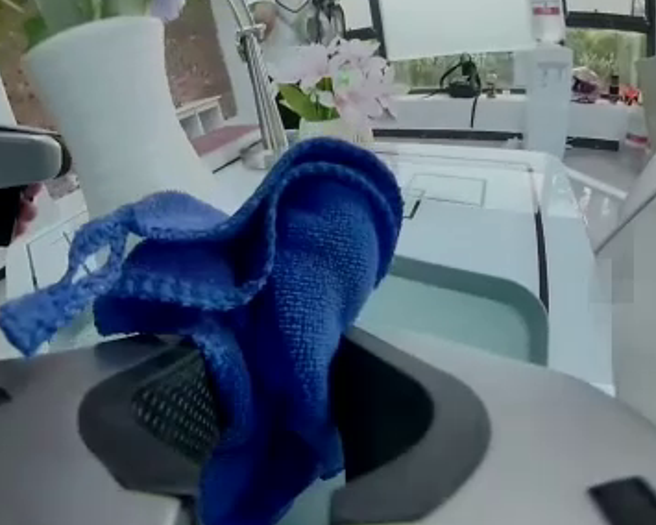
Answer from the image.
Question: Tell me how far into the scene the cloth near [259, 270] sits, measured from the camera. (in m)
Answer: 0.075

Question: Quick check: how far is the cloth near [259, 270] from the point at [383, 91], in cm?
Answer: 37.7

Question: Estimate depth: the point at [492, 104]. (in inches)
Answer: 81.4

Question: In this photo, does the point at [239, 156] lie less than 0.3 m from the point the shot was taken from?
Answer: no

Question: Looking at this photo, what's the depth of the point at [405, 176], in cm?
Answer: 38.2

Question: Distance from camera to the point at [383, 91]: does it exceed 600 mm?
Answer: no

